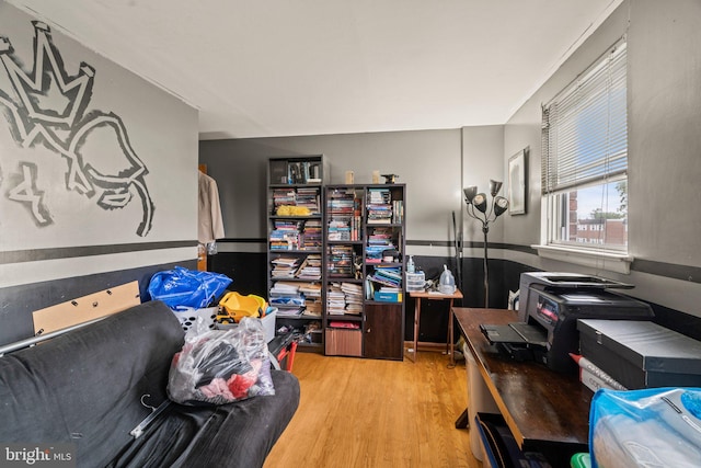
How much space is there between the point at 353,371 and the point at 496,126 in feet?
9.46

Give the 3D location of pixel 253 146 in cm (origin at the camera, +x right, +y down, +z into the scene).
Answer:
(-118, -107, 313)

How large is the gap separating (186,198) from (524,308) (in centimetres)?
264

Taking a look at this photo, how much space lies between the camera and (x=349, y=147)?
2990mm

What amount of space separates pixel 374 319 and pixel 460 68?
226 cm

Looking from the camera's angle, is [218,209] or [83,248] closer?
[83,248]

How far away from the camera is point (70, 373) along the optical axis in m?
1.01

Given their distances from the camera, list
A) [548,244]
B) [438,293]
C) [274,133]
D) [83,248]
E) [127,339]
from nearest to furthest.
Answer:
[127,339] → [83,248] → [548,244] → [438,293] → [274,133]

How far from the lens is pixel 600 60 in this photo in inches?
54.1

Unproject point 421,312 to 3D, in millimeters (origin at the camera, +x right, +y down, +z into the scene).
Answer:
(787, 878, 2855)

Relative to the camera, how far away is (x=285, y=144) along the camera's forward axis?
10.2ft

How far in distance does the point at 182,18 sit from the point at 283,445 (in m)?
2.50

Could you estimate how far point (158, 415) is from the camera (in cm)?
123

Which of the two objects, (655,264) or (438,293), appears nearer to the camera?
(655,264)

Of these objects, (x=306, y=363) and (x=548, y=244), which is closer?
(x=548, y=244)

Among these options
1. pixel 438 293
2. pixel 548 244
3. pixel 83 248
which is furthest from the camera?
pixel 438 293

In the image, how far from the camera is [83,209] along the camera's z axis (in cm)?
152

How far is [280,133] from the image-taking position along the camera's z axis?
3.01m

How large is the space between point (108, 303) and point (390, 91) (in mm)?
2493

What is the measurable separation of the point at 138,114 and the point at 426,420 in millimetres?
2981

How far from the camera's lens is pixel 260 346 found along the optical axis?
1.41m

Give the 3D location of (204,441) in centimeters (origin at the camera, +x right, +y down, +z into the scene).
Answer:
(-60, 85, 105)

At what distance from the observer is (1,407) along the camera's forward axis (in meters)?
0.83
